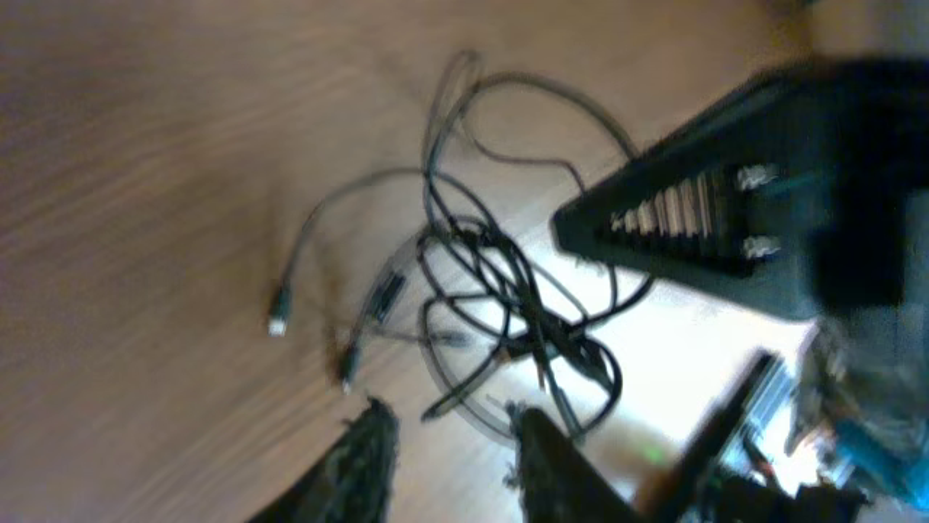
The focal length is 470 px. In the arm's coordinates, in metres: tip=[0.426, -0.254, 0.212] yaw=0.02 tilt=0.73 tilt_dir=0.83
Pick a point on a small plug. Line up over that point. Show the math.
Small plug: at (279, 314)
Going straight down, the gripper lands at: (270, 329)
Offset right in the picture: about 0.005 m
Offset up in the picture: about 0.010 m
Picture right, in the arm's axes = (cos(yaw), sin(yaw)) = (cos(0.02), sin(0.02)) = (1.000, 0.020)
Picture up, in the arm's axes = (-sin(yaw), cos(yaw)) = (-0.020, 1.000)
Move = offset right * picture right + offset up * picture up = 0.005 * (1.000, 0.020) + 0.010 * (-0.020, 1.000) = (0.005, 0.010) m
Goal = tip + move = (0.426, -0.254) + (0.005, 0.010) = (0.431, -0.244) m
Distance to move = sqrt(0.005^2 + 0.010^2) = 0.011 m
Lined up already (within 0.02 m)? 0.011 < 0.02, so yes
